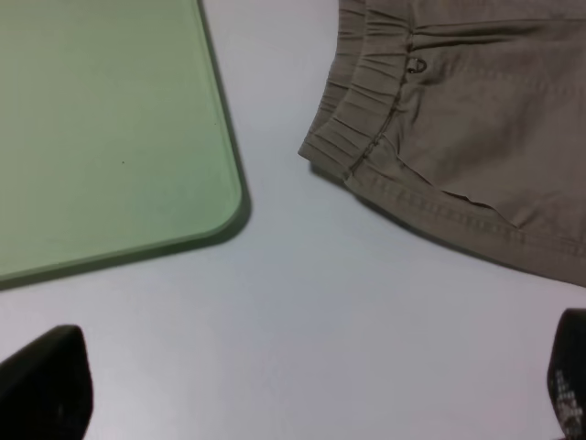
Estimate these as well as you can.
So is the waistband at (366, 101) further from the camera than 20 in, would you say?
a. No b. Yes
a. No

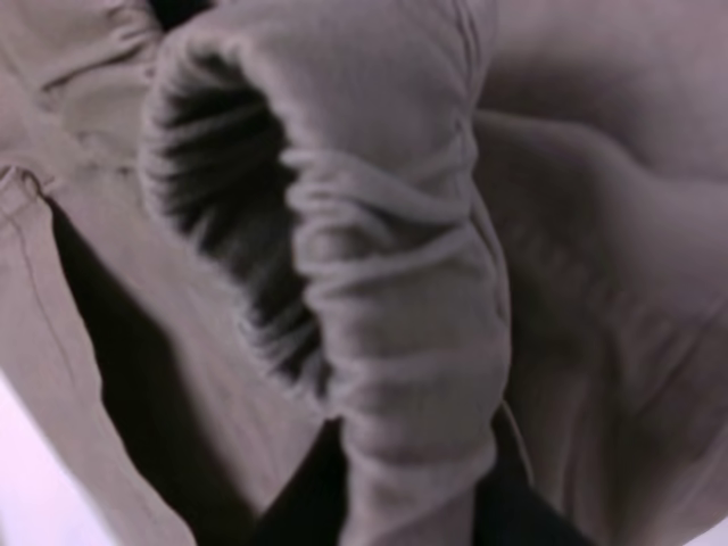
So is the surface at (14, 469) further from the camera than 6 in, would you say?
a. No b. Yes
b. Yes

